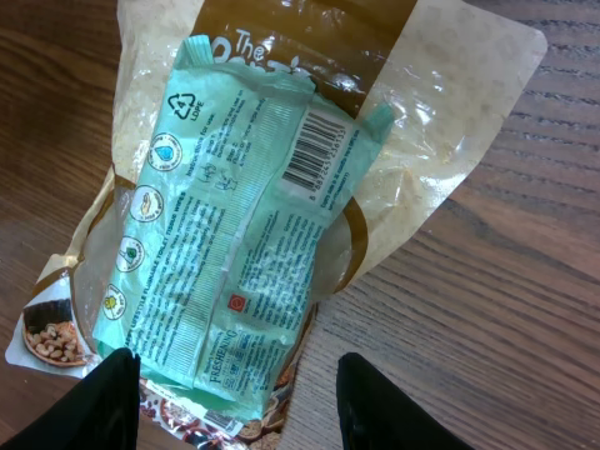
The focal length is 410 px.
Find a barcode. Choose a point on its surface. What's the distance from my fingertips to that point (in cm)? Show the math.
Where the fingertips would meet: pixel (248, 372), depth: about 9.5 cm
Barcode: pixel (320, 136), depth: about 13.2 cm
Ahead = object depth - fingertip depth = 13.2 - 9.5 = 3.7 cm
Right of the fingertips: about 2.3 cm
Down from the fingertips: about -6.3 cm
Distance = sqrt(ahead^2 + right^2 + down^2) = sqrt(3.7^2 + 2.3^2 + (-6.3)^2) = 7.7 cm
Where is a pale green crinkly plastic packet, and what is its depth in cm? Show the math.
Pixel: (261, 155)
Opposite edges: (169, 388), (290, 75)
Span in the image = sqrt((290 - 169)^2 + (388 - 75)^2) = 336 px
Physical span: about 12.0 cm
Depth = focal length * physical span / span in the image = 410 * 12.0 / 336 = 14.6 cm
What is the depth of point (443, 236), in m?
0.155
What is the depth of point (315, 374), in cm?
19.3
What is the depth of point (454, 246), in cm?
15.5
